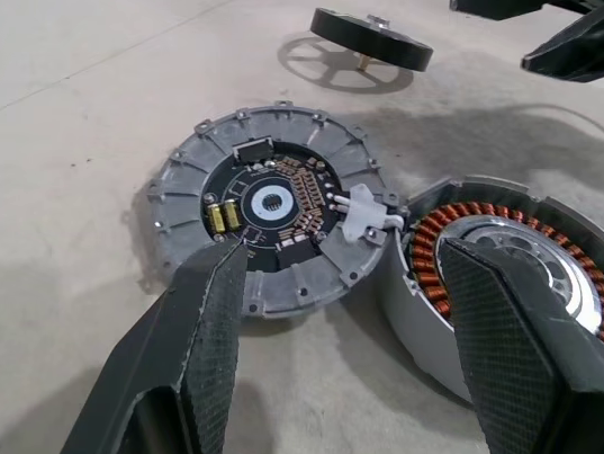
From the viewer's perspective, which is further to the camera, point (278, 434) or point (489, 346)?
point (278, 434)

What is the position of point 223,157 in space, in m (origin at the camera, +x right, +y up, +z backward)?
(-0.031, 0.027, -0.172)

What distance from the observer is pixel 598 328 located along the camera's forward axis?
5.60 inches

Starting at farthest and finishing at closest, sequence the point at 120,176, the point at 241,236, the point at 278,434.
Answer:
the point at 120,176, the point at 241,236, the point at 278,434

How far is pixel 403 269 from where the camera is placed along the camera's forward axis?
138mm

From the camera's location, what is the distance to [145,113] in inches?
8.72

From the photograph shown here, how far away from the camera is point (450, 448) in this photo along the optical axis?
12.9 centimetres

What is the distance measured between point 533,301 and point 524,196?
12.3 centimetres

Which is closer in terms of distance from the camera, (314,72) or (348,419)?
(348,419)

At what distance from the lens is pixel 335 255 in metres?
0.145

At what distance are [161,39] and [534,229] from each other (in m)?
0.243

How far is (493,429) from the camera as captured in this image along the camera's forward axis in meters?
0.078

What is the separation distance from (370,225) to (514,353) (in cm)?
8.2

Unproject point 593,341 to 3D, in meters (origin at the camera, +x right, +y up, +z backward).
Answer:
(0.043, -0.017, -0.065)

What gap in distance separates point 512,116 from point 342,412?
0.231m

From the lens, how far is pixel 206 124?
0.179 meters

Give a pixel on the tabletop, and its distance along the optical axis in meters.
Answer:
(79, 55), 0.250 meters

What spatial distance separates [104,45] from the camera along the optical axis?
26.3cm
